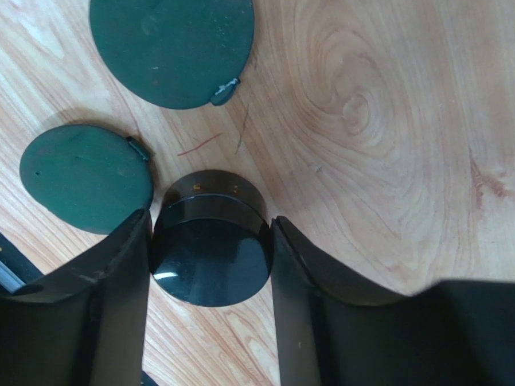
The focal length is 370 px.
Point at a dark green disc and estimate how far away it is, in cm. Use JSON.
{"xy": [85, 172], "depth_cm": 14.3}
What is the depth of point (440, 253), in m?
0.165
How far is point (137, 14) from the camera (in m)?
0.116
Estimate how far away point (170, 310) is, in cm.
19.8
